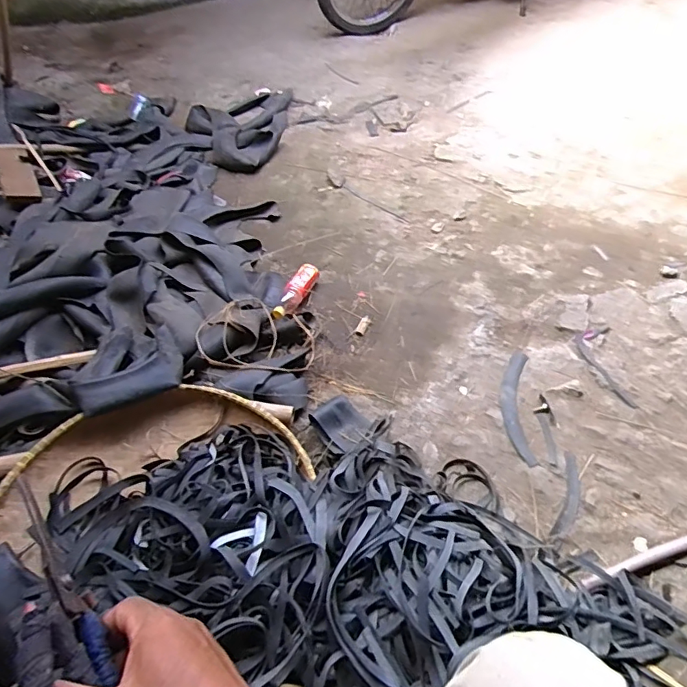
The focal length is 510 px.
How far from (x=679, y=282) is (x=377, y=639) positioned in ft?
3.38

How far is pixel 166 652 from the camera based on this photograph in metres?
0.31

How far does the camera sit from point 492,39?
2052 mm

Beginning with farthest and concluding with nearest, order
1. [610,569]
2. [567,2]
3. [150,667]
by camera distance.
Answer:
1. [567,2]
2. [610,569]
3. [150,667]

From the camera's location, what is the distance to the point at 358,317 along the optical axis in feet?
4.13

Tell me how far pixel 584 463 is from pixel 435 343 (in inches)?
15.56

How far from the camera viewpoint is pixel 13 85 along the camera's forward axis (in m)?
1.62

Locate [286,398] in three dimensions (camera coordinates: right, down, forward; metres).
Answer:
(-0.120, 0.113, 1.068)

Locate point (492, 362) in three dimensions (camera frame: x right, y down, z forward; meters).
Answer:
(0.328, 0.040, 1.128)

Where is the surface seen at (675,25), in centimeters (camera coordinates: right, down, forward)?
(131.0, -125.6, 195.0)

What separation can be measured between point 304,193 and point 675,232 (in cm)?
103.1

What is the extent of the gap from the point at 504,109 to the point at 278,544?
1632mm

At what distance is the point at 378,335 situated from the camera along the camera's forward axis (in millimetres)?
1220

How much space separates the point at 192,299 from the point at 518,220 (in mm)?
917

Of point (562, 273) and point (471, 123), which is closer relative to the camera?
point (562, 273)

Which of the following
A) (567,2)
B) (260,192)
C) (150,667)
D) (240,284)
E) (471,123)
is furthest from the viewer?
(567,2)

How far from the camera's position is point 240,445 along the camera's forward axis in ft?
2.96

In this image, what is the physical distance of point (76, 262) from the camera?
1.14 m

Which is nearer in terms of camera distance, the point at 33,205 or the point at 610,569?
the point at 610,569

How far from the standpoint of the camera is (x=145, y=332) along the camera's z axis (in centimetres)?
111.1

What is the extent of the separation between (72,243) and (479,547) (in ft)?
3.54

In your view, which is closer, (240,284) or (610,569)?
(610,569)

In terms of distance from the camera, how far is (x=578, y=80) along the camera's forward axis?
5.969ft
